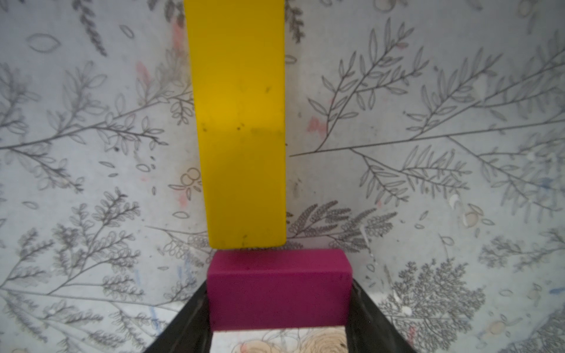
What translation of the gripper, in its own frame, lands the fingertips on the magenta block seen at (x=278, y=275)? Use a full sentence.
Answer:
For the tool tip to get to the magenta block seen at (x=278, y=275), move it 0.00 m left, 0.02 m up and 0.01 m back.
